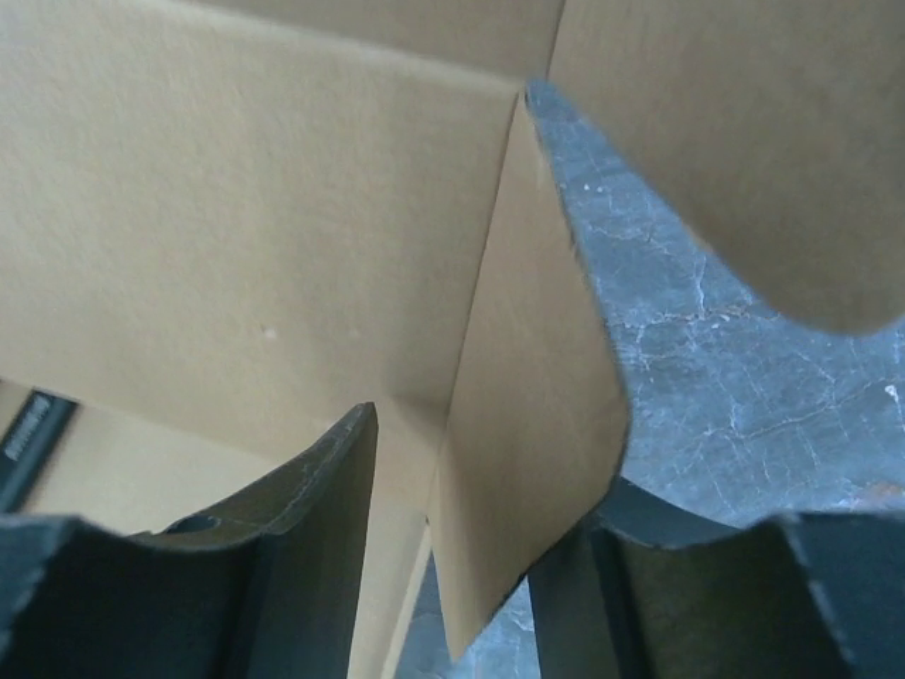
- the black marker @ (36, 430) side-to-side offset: 222mm to the left
